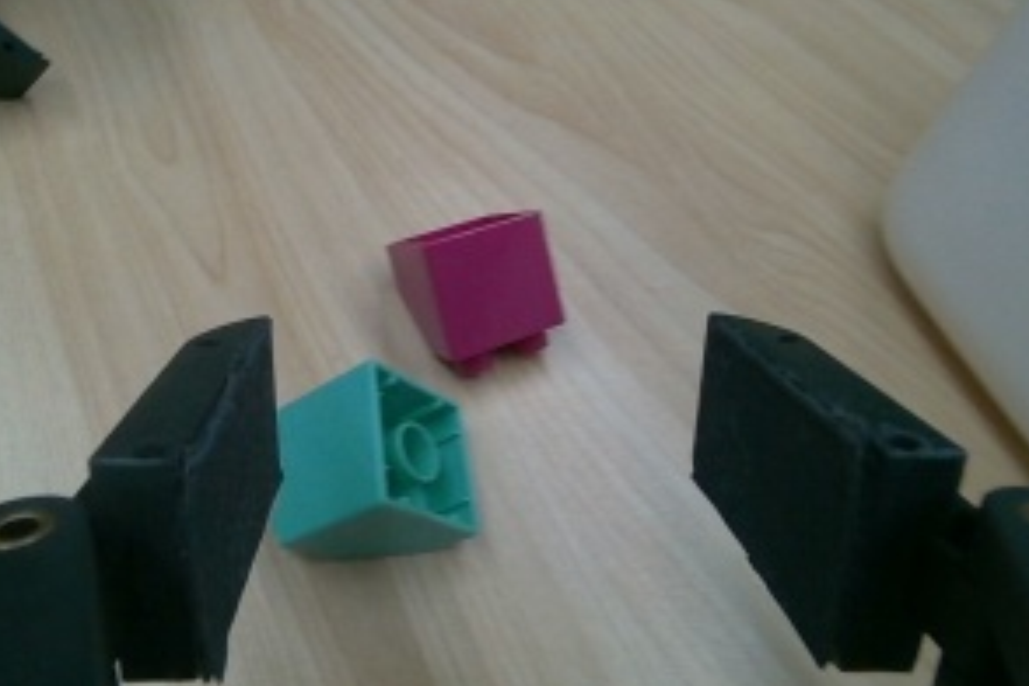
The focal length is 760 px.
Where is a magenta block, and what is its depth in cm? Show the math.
Pixel: (481, 285)
Edge pixels: (462, 225), (498, 350)
Size in pixels = √((498 - 462)² + (350 - 225)²) = 130 px
Real size ≈ 3.1 cm
Depth = focal length × real size / size in pixels = 760 × 3.1 / 130 = 18.1 cm
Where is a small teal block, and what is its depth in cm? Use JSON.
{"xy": [376, 484], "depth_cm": 14.2}
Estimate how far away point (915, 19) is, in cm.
29.9
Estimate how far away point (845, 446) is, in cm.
7.3
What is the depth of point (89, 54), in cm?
25.4
